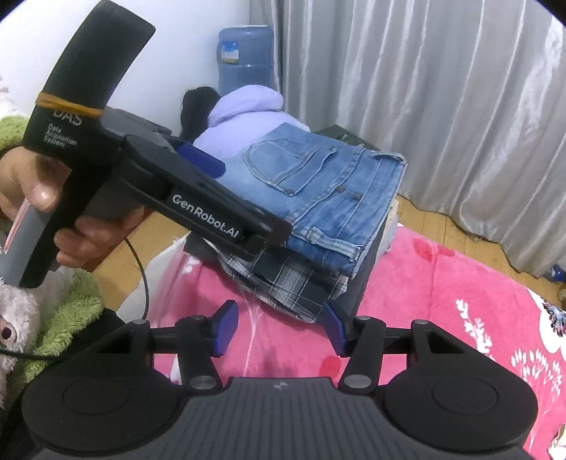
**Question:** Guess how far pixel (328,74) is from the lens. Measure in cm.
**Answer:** It's about 139.5 cm away.

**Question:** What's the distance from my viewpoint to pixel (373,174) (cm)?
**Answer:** 29.0 cm from the camera.

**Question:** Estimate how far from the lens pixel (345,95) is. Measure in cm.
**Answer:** About 131.6 cm.

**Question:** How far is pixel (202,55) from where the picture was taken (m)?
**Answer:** It's roughly 1.036 m from the lens.

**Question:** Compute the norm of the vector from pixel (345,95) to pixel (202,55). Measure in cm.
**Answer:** Somewhere around 82.2 cm.

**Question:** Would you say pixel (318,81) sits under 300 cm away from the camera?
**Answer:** yes

